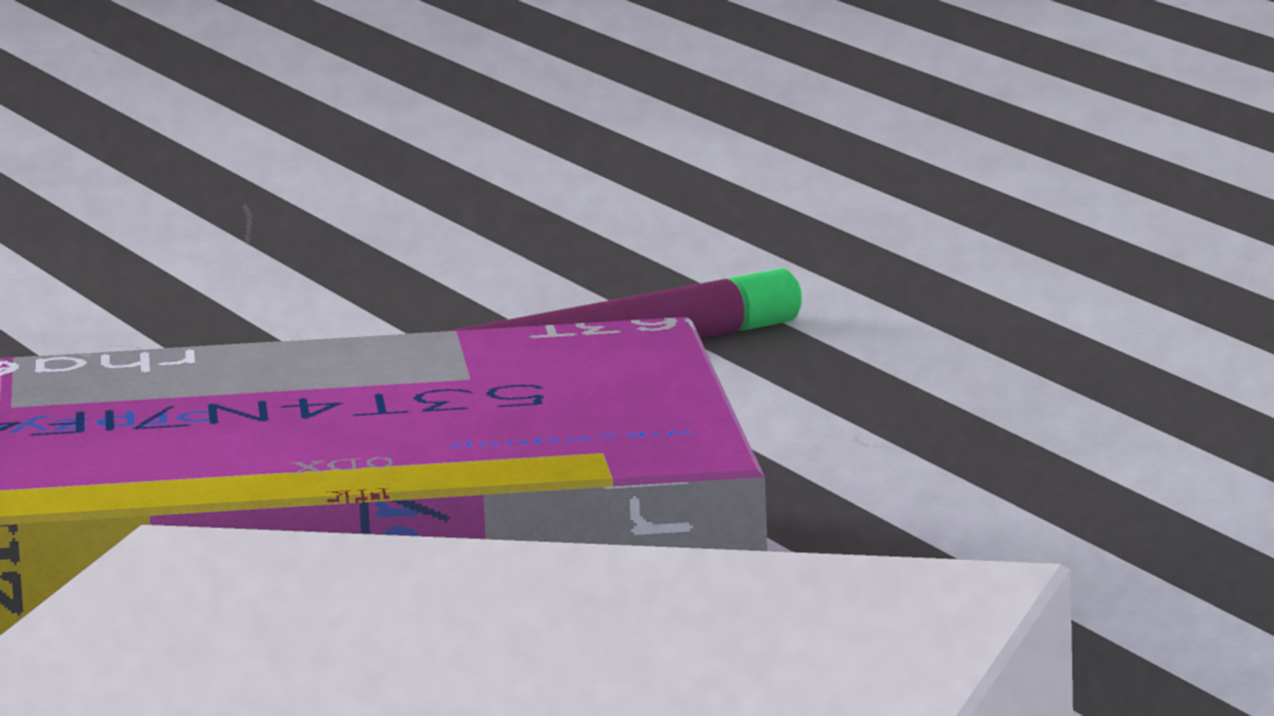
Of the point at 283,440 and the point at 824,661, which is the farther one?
the point at 283,440

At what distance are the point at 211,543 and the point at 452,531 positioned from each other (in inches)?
3.07

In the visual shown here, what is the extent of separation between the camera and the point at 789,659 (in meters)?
0.517

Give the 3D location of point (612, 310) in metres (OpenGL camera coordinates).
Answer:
(-0.004, 0.007, -0.800)

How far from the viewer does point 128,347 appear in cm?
81.9

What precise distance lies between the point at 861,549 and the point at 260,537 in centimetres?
15.3

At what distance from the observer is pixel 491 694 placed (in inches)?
20.07

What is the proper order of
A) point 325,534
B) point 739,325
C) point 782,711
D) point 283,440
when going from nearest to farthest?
point 782,711, point 325,534, point 283,440, point 739,325

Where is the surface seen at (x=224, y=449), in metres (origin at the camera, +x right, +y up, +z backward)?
(-0.050, -0.011, -0.657)

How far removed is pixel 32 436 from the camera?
66.7 cm

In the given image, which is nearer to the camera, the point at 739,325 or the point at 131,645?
the point at 131,645

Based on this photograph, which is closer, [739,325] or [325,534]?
[325,534]

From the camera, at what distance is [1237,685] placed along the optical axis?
640mm

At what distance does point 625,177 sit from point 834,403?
15.7 cm

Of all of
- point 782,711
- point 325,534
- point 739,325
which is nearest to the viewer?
point 782,711

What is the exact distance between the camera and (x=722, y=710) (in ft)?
1.649

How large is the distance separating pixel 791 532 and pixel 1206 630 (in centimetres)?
6.9

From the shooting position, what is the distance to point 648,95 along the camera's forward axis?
3.241 feet

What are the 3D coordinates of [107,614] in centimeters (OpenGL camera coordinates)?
(-5.2, -2.5, -54.0)

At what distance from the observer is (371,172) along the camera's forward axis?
3.061ft

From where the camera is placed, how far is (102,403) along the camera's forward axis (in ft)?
2.235

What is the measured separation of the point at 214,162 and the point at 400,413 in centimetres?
28.1

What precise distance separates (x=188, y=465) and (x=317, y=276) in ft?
0.689
